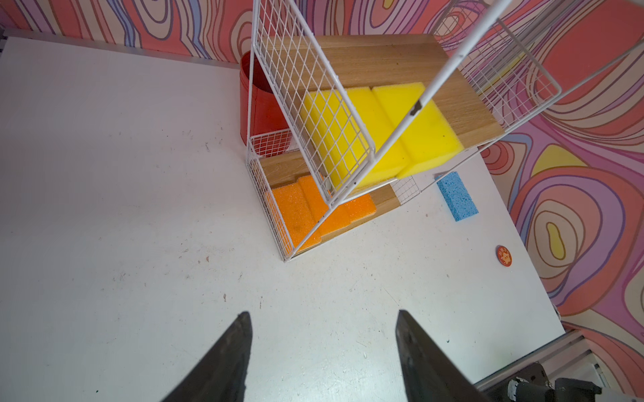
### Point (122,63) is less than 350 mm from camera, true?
No.

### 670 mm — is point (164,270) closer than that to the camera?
Yes.

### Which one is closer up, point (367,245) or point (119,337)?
Closer: point (119,337)

